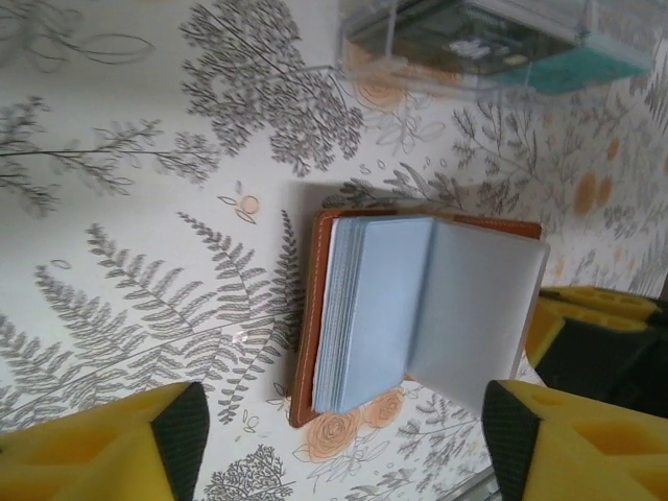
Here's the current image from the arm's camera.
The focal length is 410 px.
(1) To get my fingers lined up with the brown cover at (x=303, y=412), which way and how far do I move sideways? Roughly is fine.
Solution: 18 millimeters left
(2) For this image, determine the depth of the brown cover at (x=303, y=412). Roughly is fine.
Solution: 187 millimeters
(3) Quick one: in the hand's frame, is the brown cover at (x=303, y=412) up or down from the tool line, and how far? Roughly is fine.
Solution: 77 millimeters down
